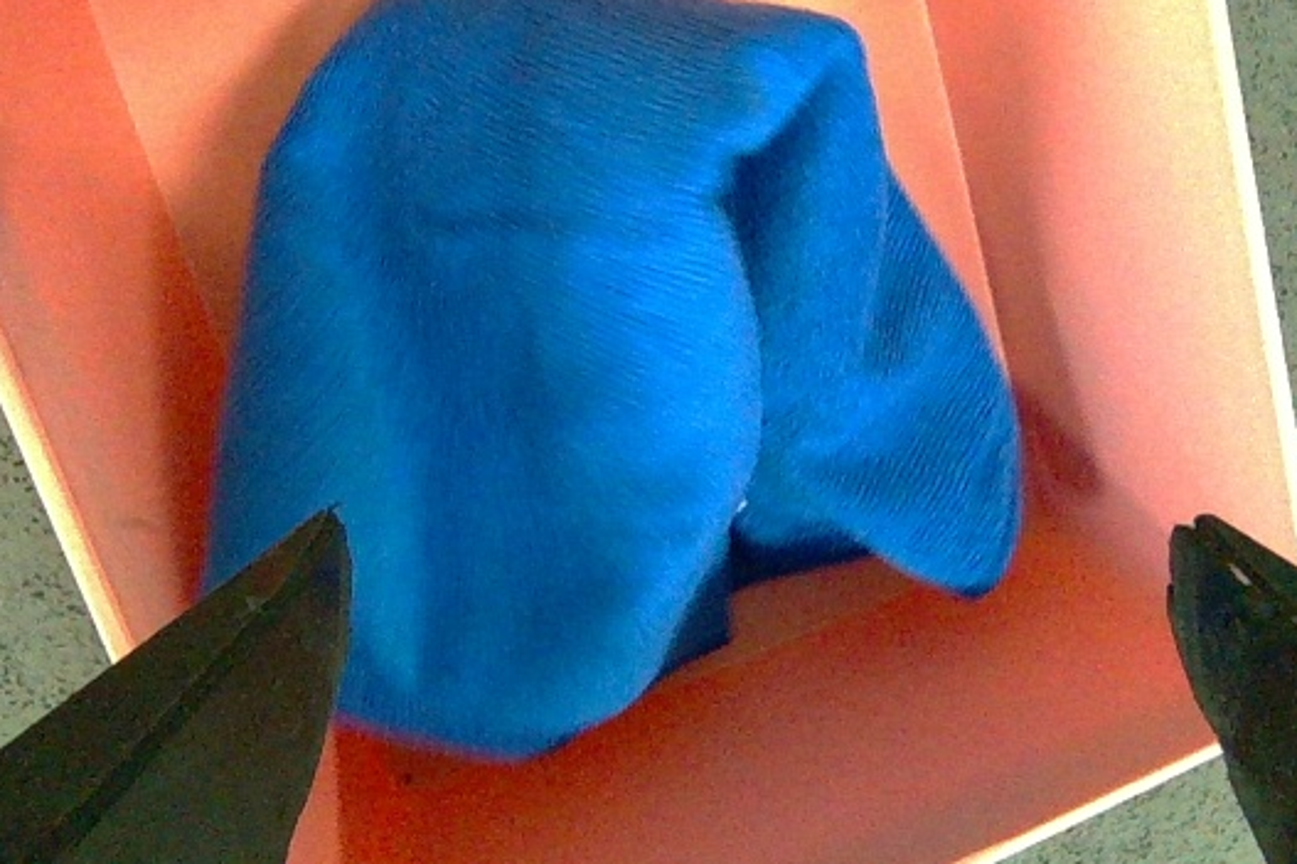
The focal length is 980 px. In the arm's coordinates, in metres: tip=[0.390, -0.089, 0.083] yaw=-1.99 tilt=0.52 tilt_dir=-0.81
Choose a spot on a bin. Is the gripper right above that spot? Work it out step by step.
Bin: pixel (1057, 212)
Where the gripper would land: (594, 408)
Gap right in the picture ≈ 0.123 m
Gap up in the picture ≈ 0.044 m
Picture right, in the arm's axes = (cos(yaw), sin(yaw)) = (cos(-1.99), sin(-1.99)) = (-0.407, -0.913)
Picture up, in the arm's axes = (-sin(yaw), cos(yaw)) = (0.913, -0.407)
Move = gap right · picture right + gap up · picture up = 0.123 · (-0.407, -0.913) + 0.044 · (0.913, -0.407) = (-0.010, -0.130) m
New position = tip + move = (0.390, -0.089) + (-0.010, -0.130) = (0.380, -0.219) m
Length of the move = √((-0.010)² + (-0.130)²) = 0.130 m
Lined up (within 0.02 m)? 0.130 ≥ 0.02, so no
